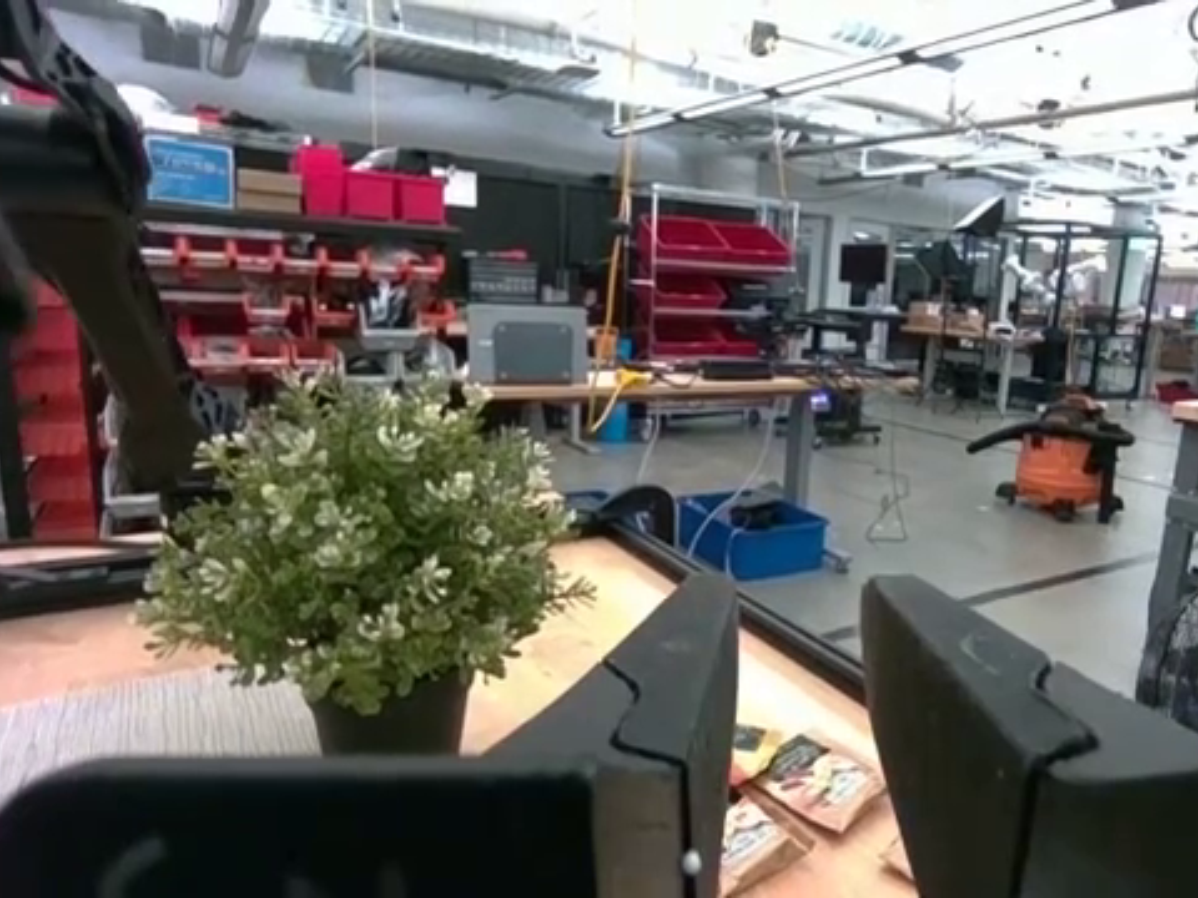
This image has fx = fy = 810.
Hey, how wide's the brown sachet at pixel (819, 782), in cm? roughly 5.9 centimetres
